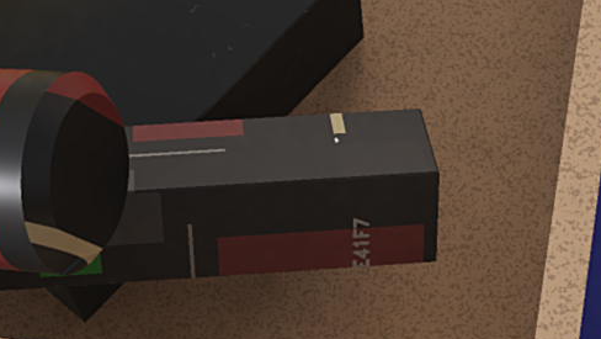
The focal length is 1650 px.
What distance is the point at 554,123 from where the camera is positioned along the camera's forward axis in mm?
655

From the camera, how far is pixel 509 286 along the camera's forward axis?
62.5 centimetres

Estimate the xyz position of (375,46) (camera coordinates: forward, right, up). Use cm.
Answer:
(67.8, 3.0, 5.0)

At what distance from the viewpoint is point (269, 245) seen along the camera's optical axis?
56.8cm

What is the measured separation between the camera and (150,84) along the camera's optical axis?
24.11 inches

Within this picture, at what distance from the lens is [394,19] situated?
683 mm

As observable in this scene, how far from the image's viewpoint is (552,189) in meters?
0.64

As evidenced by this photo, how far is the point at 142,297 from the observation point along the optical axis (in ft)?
2.08

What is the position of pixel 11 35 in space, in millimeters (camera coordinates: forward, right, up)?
(627, -110, 51)

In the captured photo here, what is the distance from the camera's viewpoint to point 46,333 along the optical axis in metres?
0.63

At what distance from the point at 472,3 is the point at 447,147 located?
6.8cm
